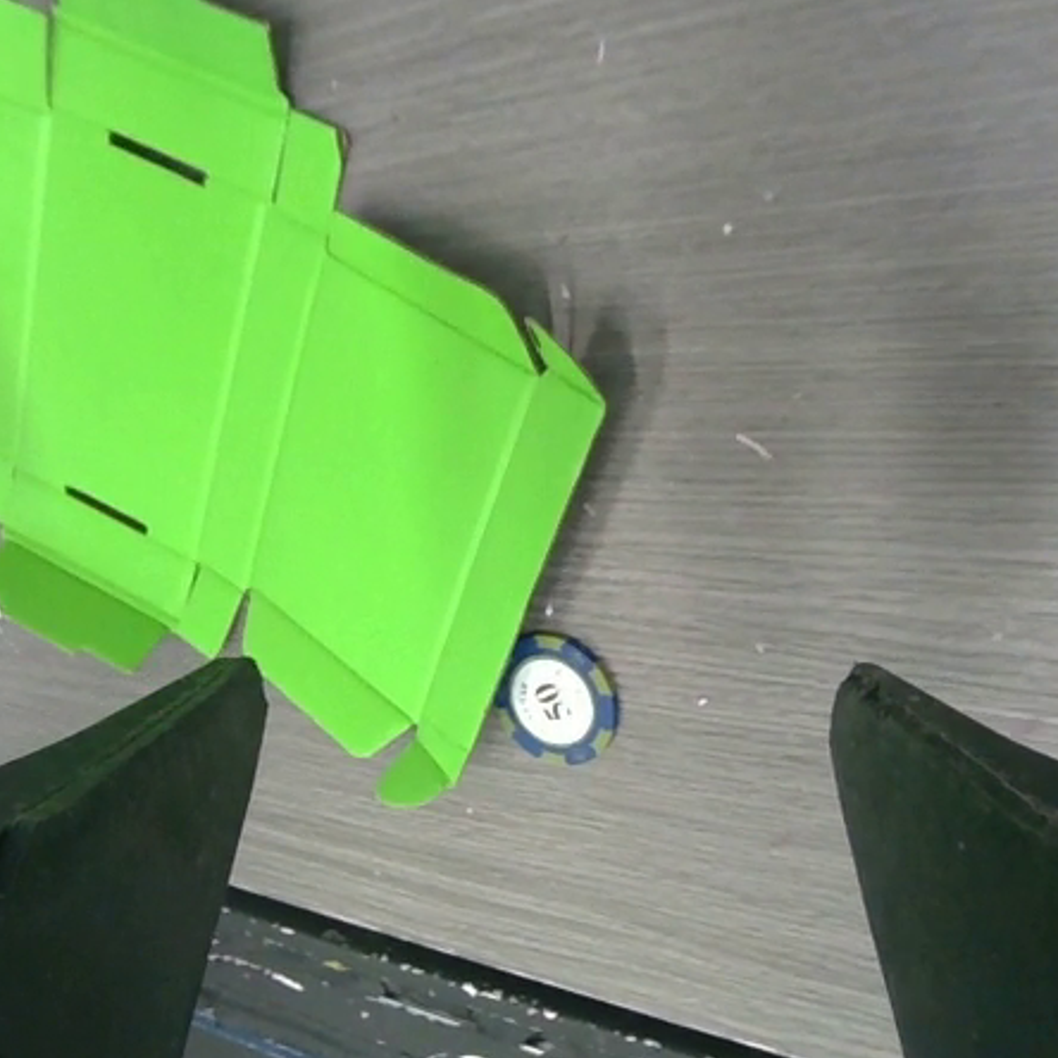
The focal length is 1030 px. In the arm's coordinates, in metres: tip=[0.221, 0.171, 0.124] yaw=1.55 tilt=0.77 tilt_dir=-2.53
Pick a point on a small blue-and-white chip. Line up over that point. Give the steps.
Small blue-and-white chip: at (556, 699)
Spot straight below the gripper: (793, 518)
Gap right in the image ~ -0.064 m
Gap up in the image ~ -0.059 m
Image right, in the arm's axes = (cos(yaw), sin(yaw)) = (cos(1.55), sin(1.55)) = (0.021, 1.000)
Image up, in the arm's axes = (-sin(yaw), cos(yaw)) = (-1.000, 0.021)
Move = gap right * image right + gap up * image up = -0.064 * (0.021, 1.000) + (-0.059) * (-1.000, 0.021) = (0.058, -0.065) m
New position = tip + move = (0.221, 0.171) + (0.058, -0.065) = (0.279, 0.106) m
Length of the move = sqrt(0.058**2 + (-0.065)**2) = 0.087 m
Lined up already (within 0.02 m)? 0.087 >= 0.02, so no
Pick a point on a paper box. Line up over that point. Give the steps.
Paper box: at (253, 406)
Spot straight below the gripper: (793, 518)
Gap right in the image ~ -0.168 m
Gap up in the image ~ 0.018 m
Image right, in the arm's axes = (cos(yaw), sin(yaw)) = (cos(1.55), sin(1.55)) = (0.021, 1.000)
Image up, in the arm's axes = (-sin(yaw), cos(yaw)) = (-1.000, 0.021)
Move = gap right * image right + gap up * image up = -0.168 * (0.021, 1.000) + 0.018 * (-1.000, 0.021) = (-0.022, -0.168) m
New position = tip + move = (0.221, 0.171) + (-0.022, -0.168) = (0.199, 0.003) m
Length of the move = sqrt((-0.022)**2 + (-0.168)**2) = 0.169 m
Lined up already (within 0.02 m)? 0.169 >= 0.02, so no
